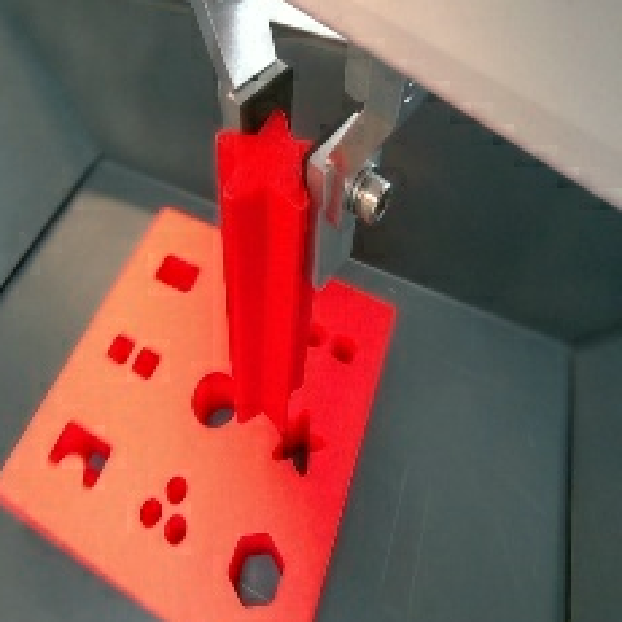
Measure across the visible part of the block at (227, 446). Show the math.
True span ≈ 22.7 cm
Edges: (63, 371), (342, 500)
Span in the image = √((342 − 63)² + (500 − 371)²) = 307 px
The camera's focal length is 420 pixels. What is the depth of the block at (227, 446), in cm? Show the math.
Depth = focal length × true span / span in the image = 420 × 22.7 / 307 = 31.1 cm
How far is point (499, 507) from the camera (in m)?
0.330
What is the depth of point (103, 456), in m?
0.330
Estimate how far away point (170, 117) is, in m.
0.447
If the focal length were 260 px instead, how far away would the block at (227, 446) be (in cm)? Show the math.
Depth = focal length × true span / span in the image = 260 × 22.7 / 307 = 19.2 cm
